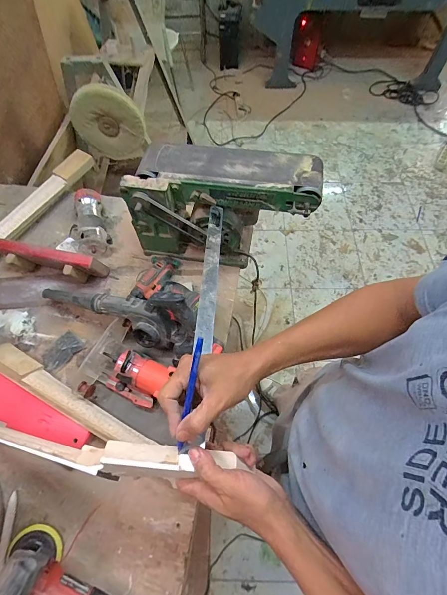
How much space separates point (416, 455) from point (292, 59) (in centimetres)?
286.8

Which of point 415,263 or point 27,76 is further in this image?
point 415,263

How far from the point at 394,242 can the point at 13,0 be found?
1913 millimetres

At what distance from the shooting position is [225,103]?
220.3 cm

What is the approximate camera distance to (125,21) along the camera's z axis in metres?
1.591

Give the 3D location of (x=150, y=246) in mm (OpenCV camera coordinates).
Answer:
(-204, -142, 849)

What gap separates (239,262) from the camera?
2.792 feet

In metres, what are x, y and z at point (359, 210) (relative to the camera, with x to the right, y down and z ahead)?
(0.817, -0.525, 1.826)

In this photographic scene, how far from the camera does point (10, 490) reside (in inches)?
24.51

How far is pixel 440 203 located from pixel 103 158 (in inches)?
80.36

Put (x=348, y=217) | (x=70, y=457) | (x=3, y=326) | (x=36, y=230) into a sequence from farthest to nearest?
(x=348, y=217), (x=36, y=230), (x=3, y=326), (x=70, y=457)

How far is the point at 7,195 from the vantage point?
1.005m

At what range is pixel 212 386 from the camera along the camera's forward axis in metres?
0.344

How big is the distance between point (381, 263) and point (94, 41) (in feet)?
7.274

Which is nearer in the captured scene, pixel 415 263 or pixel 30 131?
pixel 30 131

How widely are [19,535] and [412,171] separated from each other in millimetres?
2421

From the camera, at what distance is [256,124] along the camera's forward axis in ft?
7.089

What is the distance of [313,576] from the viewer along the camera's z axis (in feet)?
1.015

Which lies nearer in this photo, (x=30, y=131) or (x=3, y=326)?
(x=3, y=326)

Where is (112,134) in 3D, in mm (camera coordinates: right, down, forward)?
(-422, -619, 1157)

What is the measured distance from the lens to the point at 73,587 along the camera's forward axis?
0.499 m

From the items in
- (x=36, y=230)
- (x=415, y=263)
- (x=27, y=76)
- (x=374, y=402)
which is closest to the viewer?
(x=374, y=402)

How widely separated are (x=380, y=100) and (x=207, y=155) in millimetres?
2213
